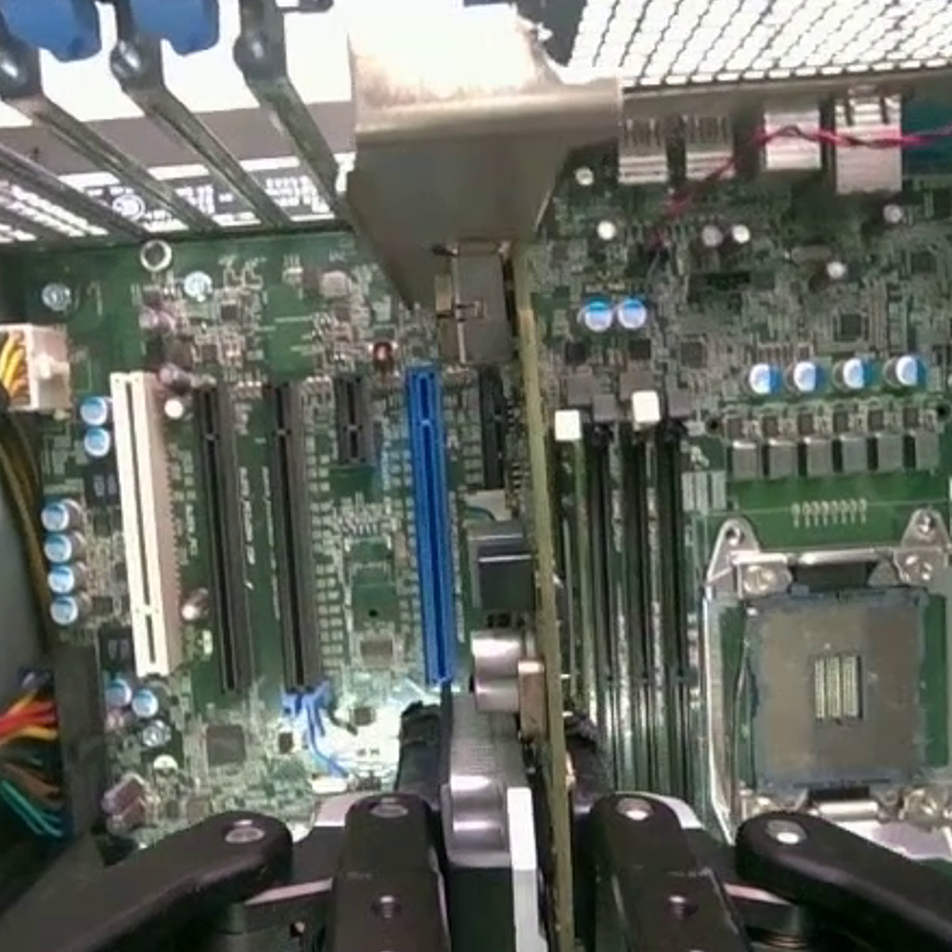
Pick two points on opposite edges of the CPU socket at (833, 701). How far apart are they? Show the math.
Actual span ≈ 7.6 cm
Opposite edges: (828, 546), (837, 800)
Span in pixels = √((837 - 828)² + (800 - 546)²) = 254 px
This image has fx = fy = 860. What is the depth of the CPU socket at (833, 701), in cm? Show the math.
Depth = focal length · actual span / span in pixels = 860 · 7.6 / 254 = 25.7 cm
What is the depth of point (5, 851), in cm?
22.1
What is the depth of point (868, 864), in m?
0.093
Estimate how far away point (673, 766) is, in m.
0.251
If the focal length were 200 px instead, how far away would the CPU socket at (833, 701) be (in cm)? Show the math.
Depth = focal length · actual span / span in pixels = 200 · 7.6 / 254 = 6.0 cm
